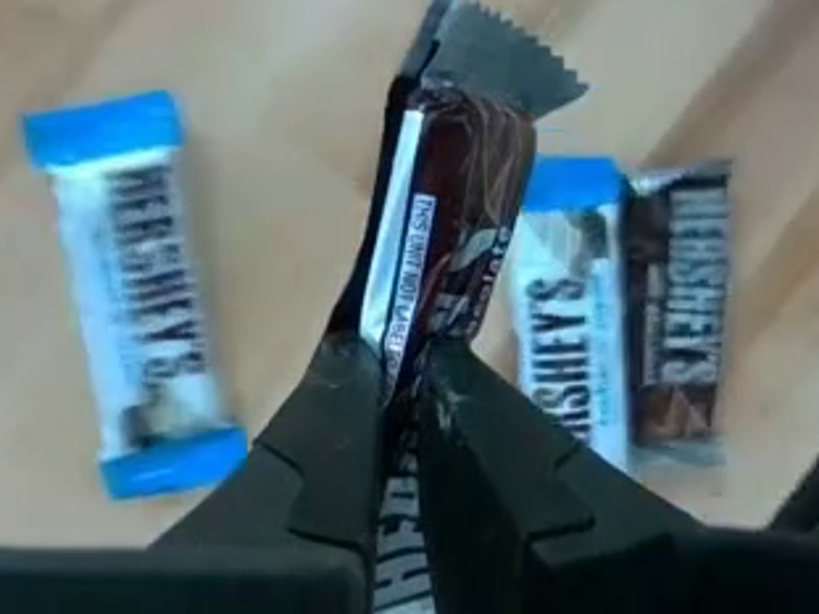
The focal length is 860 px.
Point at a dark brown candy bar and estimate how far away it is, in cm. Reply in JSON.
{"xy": [683, 198], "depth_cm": 22.8}
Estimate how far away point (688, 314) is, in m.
0.230
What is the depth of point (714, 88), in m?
0.228
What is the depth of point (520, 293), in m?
0.223
